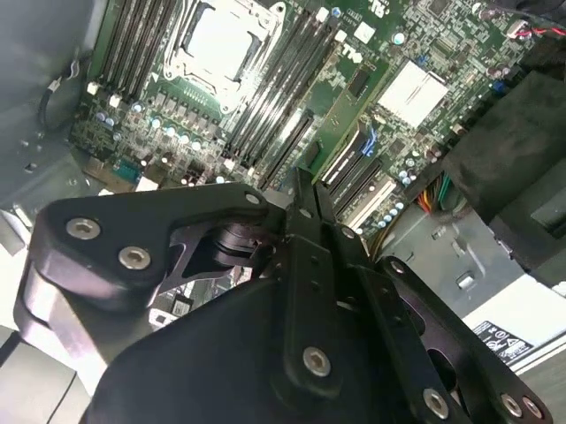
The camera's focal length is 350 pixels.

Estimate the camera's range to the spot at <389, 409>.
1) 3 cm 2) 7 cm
2
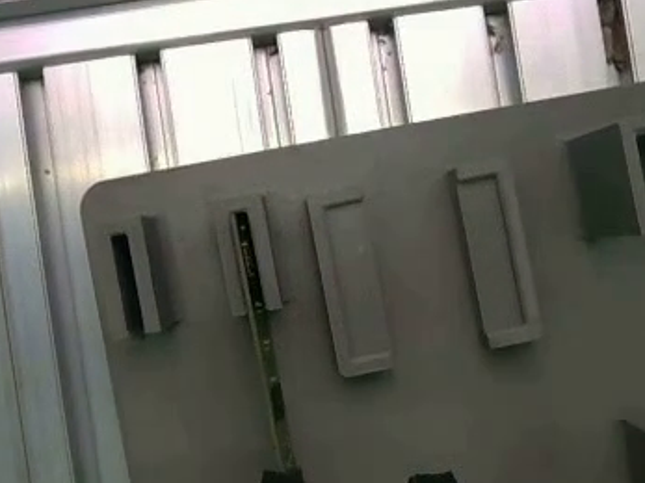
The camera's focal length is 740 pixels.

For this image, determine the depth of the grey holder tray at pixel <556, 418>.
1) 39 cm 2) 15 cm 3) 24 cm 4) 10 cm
3
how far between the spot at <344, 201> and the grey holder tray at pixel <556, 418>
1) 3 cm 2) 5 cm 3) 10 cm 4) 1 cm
3
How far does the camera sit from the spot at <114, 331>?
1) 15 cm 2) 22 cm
2
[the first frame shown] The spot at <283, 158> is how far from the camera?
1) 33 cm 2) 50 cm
1
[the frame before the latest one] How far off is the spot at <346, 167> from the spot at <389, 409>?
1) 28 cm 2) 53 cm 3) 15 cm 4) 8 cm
1
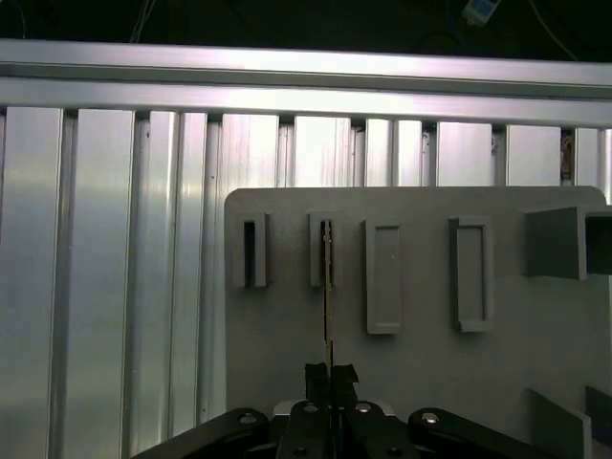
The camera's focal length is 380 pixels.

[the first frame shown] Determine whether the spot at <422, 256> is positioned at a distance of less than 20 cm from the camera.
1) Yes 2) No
2
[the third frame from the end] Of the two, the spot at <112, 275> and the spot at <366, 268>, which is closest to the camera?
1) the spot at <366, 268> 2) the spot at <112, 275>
2
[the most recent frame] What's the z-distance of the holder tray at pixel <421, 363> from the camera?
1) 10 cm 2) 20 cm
2
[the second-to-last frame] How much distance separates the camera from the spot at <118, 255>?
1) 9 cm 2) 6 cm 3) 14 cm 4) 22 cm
4
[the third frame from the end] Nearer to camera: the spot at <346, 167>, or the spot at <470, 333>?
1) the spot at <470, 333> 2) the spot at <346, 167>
1
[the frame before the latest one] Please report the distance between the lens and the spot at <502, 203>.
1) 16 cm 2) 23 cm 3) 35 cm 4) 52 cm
2
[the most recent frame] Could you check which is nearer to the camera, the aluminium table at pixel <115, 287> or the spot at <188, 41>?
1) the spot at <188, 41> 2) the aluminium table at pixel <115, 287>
2
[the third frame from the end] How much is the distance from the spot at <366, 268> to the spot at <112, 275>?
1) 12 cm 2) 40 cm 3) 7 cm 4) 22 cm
3
